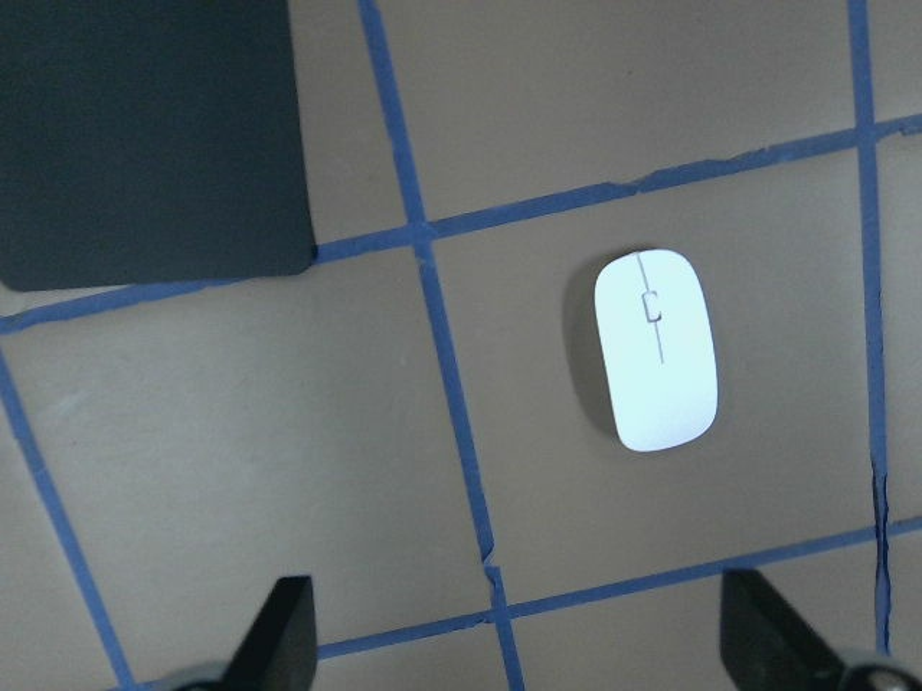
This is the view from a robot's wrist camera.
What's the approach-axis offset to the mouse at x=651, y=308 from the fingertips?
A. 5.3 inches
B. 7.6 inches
B.
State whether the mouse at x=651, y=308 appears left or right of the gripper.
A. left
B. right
B.
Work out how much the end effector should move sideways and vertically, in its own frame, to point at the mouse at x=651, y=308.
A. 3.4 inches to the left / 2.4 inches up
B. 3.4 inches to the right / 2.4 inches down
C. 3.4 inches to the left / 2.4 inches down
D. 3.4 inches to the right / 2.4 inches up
D.
